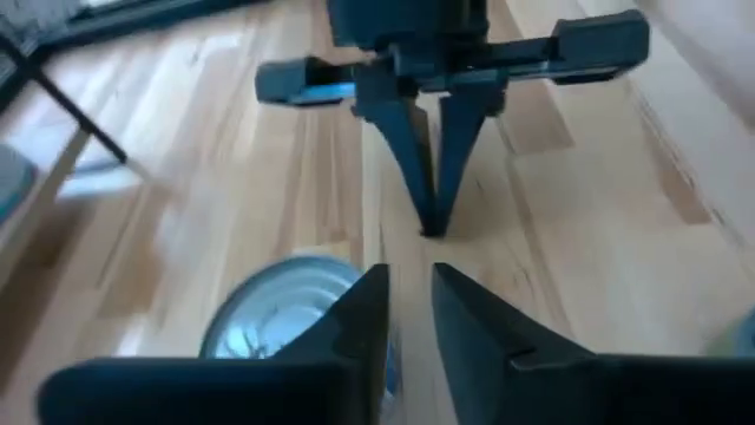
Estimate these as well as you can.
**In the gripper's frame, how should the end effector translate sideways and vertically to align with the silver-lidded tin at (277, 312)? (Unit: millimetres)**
54 millimetres left / 40 millimetres down

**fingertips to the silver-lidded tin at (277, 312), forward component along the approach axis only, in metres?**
approximately 0.045 metres

